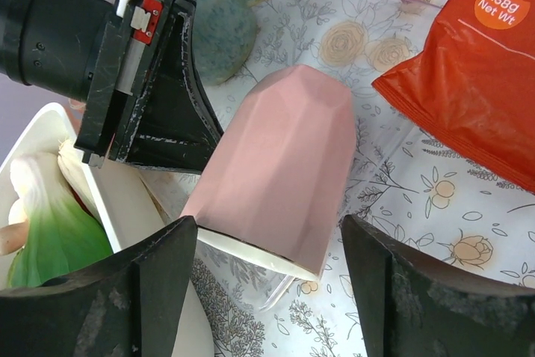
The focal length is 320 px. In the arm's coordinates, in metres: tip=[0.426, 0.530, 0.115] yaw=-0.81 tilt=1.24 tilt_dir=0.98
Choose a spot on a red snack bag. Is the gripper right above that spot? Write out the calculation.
Red snack bag: pixel (488, 89)
Spot straight below the gripper: (268, 222)
Gap right in the picture ≈ 0.099 m
Gap up in the picture ≈ 0.071 m
Picture right, in the arm's axes = (cos(yaw), sin(yaw)) = (cos(-0.81), sin(-0.81)) = (0.689, -0.724)
Picture up, in the arm's axes = (-sin(yaw), cos(yaw)) = (0.724, 0.689)
Move = gap right × picture right + gap up × picture up = 0.099 × (0.689, -0.724) + 0.071 × (0.724, 0.689) = (0.120, -0.023) m
New position = tip + move = (0.426, 0.530) + (0.120, -0.023) = (0.546, 0.507) m
Length of the move = √(0.120² + (-0.023)²) = 0.122 m
Lined up (within 0.02 m)? 0.122 ≥ 0.02, so no
